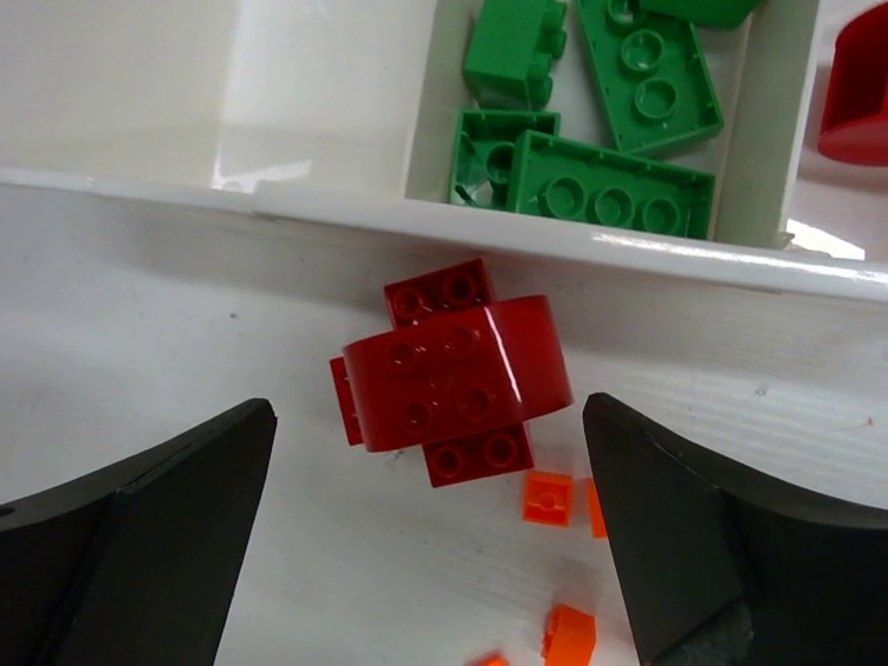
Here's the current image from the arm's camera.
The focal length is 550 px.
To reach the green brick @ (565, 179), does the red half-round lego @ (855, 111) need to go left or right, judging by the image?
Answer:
left
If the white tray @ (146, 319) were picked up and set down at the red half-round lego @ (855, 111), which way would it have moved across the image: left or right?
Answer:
right
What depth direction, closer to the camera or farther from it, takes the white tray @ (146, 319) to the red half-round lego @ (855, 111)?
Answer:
closer
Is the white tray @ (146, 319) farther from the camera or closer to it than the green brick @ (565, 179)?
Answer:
farther
